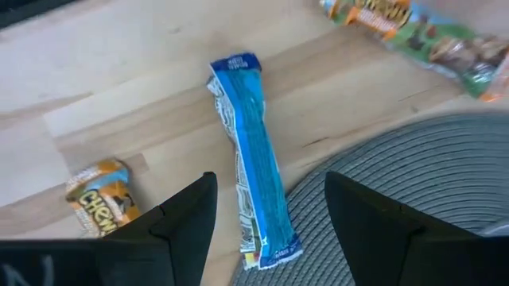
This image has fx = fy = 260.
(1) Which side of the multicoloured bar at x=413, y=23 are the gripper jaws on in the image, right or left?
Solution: Left
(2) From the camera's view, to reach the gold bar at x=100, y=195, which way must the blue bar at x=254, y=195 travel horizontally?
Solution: Left
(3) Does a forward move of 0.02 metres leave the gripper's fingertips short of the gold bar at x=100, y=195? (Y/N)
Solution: Y
